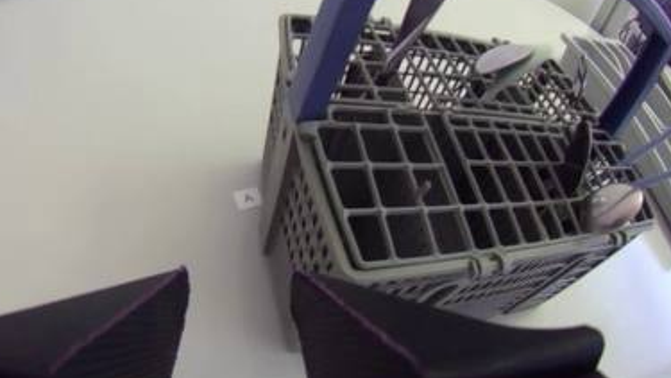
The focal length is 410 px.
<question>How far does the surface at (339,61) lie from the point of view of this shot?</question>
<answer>About 0.140 meters.</answer>
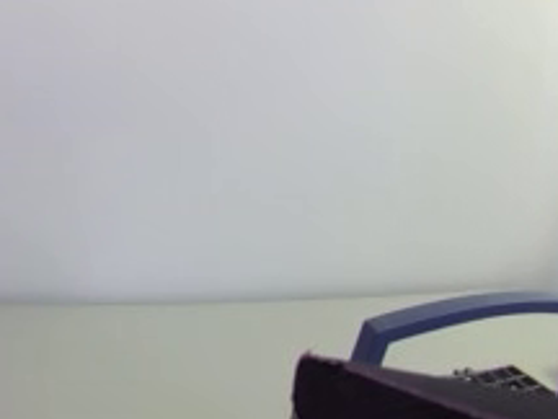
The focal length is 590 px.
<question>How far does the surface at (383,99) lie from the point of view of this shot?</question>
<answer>About 0.873 meters.</answer>
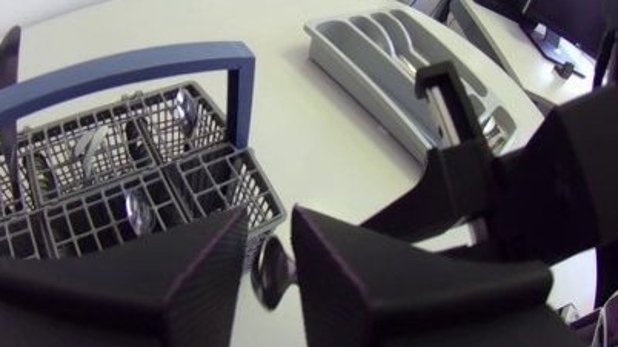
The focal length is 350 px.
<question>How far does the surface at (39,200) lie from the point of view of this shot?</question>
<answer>About 0.180 meters.</answer>
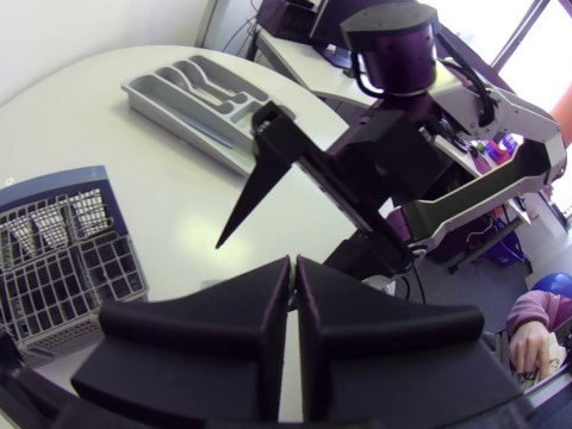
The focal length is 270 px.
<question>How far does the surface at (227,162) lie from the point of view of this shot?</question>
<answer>About 0.491 meters.</answer>
